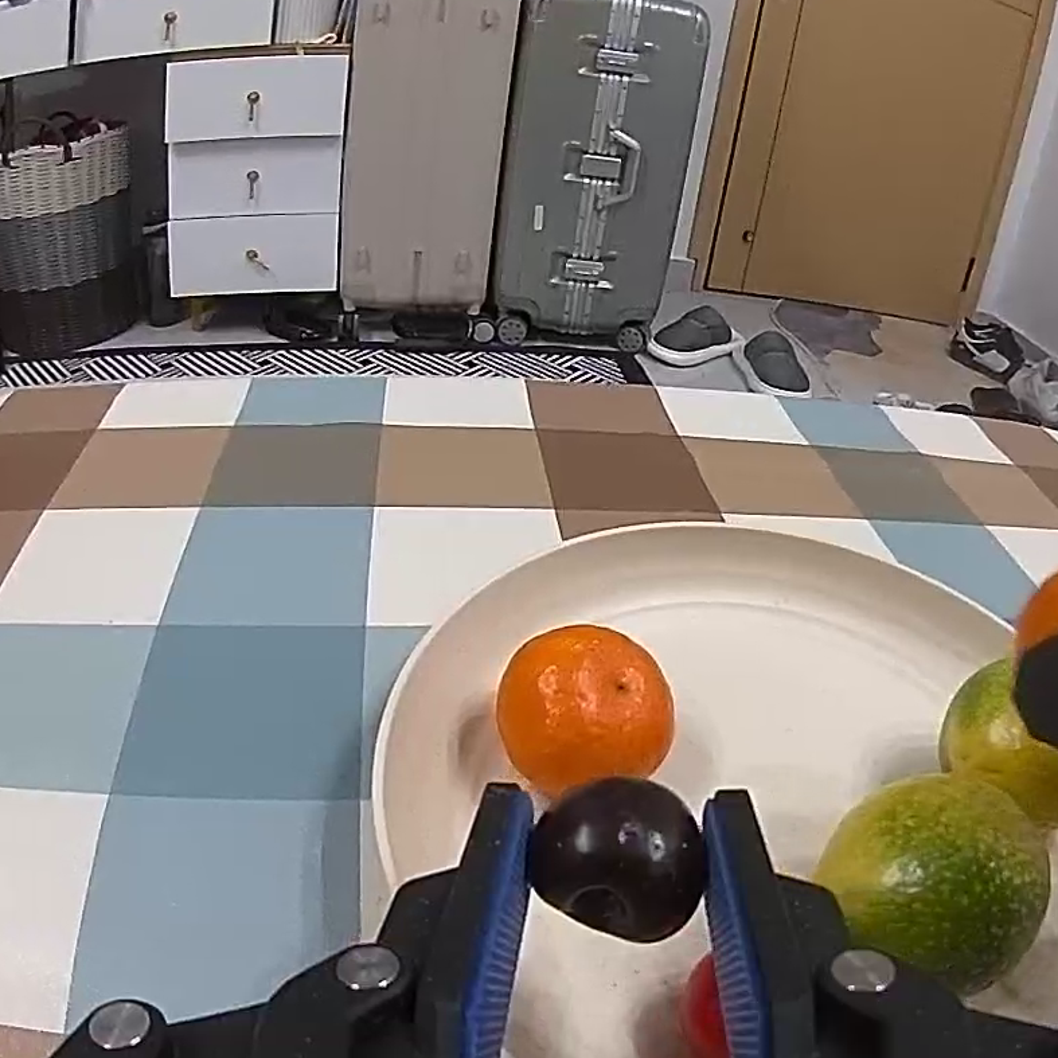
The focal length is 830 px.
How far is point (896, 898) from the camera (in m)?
0.166
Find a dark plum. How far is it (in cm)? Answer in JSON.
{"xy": [619, 858], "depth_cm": 11.4}
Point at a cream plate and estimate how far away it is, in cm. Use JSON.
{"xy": [775, 589], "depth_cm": 30.5}
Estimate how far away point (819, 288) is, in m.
2.459
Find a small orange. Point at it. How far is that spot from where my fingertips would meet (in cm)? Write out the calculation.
Where the fingertips would meet: at (616, 814), depth ≈ 13.1 cm
Small orange: at (585, 706), depth ≈ 21.2 cm
Ahead = object depth − fingertip depth = 21.2 − 13.1 = 8.1 cm
Right of the fingertips ≈ -0.8 cm
Down from the fingertips ≈ -0.7 cm
Straight-line distance = √(ahead² + right² + down²) = √(8.1² + (-0.8)² + (-0.7)²) = 8.2 cm
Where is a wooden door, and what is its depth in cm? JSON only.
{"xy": [889, 24], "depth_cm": 192.5}
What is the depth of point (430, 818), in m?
0.203
